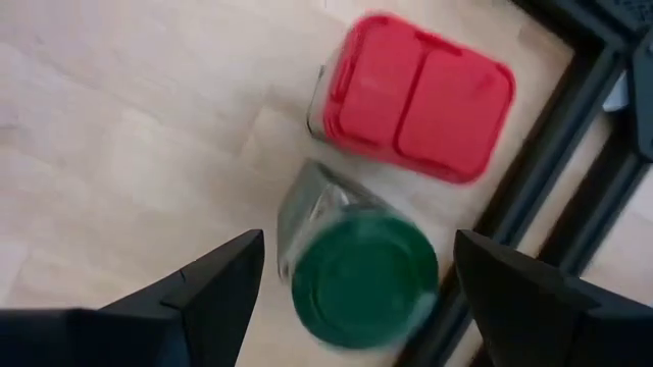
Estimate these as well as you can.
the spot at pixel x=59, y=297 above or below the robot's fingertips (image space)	Below
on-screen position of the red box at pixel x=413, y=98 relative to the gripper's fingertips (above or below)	Above
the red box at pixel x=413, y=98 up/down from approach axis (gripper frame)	Up 4.4 cm
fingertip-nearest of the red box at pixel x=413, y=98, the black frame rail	The red box
